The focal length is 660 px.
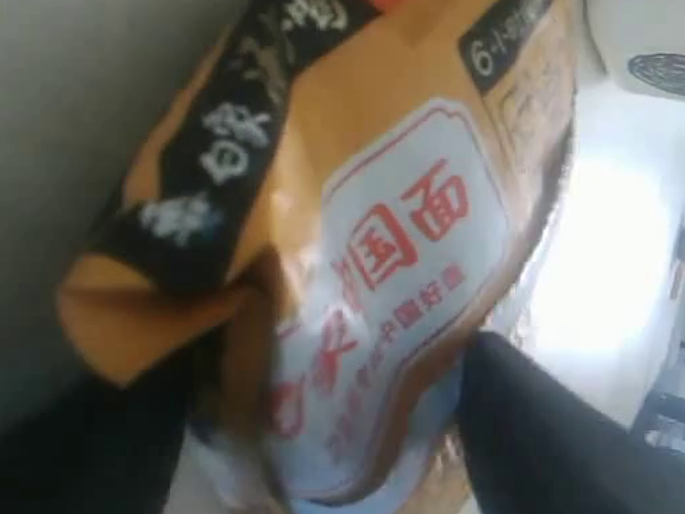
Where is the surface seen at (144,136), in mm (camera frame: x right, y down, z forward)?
(-35, -21, 115)

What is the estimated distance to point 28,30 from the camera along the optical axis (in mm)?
96

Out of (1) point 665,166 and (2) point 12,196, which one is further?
(1) point 665,166

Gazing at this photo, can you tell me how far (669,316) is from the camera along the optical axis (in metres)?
1.714

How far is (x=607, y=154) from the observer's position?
1.479ft

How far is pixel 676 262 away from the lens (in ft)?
4.792

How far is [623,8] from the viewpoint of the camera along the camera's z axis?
315 millimetres

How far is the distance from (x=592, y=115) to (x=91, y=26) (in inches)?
13.34

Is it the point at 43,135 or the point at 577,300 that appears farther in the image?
the point at 577,300

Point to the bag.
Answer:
[383, 248]

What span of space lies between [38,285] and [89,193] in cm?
1.7

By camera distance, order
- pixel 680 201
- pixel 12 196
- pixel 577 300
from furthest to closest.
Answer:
1. pixel 680 201
2. pixel 577 300
3. pixel 12 196

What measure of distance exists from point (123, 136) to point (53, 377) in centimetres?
4.1

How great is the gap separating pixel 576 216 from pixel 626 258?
0.965 feet

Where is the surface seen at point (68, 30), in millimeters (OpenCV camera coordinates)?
(-42, -35, 101)

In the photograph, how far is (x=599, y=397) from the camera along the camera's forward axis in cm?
72.8

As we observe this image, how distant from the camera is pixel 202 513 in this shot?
0.145m

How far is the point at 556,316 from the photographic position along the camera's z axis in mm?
425
